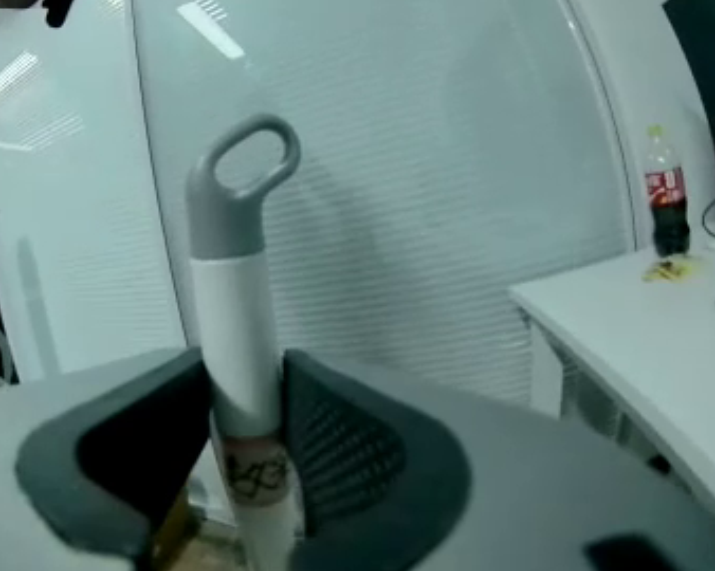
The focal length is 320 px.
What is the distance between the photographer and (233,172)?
689 mm

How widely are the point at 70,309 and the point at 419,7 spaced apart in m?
1.398

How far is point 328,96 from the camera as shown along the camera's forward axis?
2.091ft

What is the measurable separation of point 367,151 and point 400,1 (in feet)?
1.219

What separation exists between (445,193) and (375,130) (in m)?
0.204

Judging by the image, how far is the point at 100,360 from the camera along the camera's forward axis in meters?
0.880

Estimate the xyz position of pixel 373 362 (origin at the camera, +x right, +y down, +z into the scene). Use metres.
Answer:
(0.040, 0.182, 0.796)

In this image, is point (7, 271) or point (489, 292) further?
point (7, 271)

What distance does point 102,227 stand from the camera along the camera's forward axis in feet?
2.453

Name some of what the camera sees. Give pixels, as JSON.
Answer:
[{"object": "broom handle", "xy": [240, 377]}]

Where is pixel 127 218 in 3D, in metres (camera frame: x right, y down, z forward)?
(-0.642, -0.163, 0.736)

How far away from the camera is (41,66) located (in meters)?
0.589

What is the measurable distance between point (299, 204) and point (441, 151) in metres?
0.335

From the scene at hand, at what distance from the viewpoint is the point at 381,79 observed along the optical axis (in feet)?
2.043

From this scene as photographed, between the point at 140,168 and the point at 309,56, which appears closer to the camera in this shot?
the point at 309,56

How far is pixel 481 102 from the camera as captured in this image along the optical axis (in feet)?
2.062

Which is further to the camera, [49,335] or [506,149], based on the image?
[49,335]

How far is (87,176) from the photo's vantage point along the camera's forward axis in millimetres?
705
